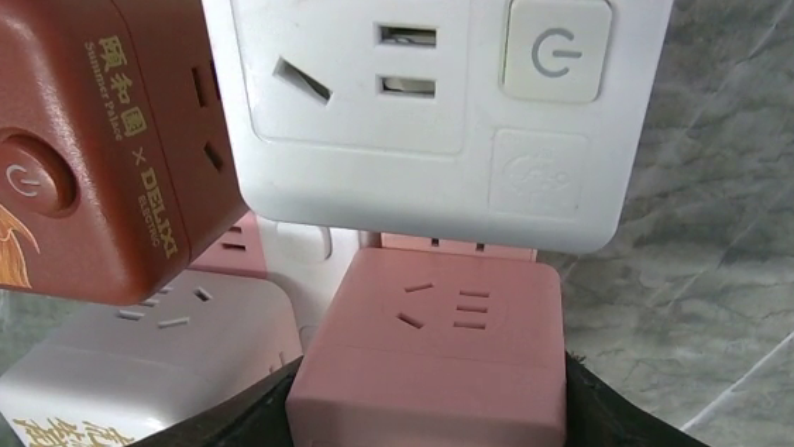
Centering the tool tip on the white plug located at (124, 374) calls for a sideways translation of 74 millimetres to the left.
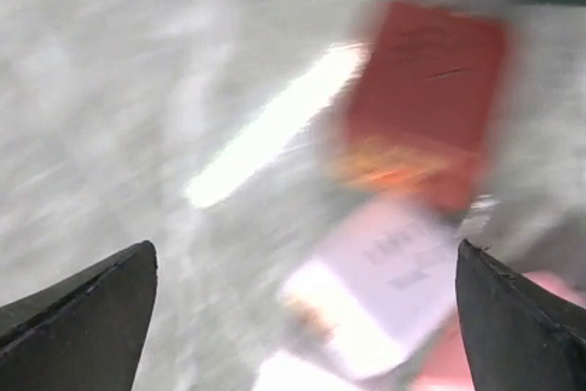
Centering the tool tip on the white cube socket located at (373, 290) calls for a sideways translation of 25 millimetres to the right.
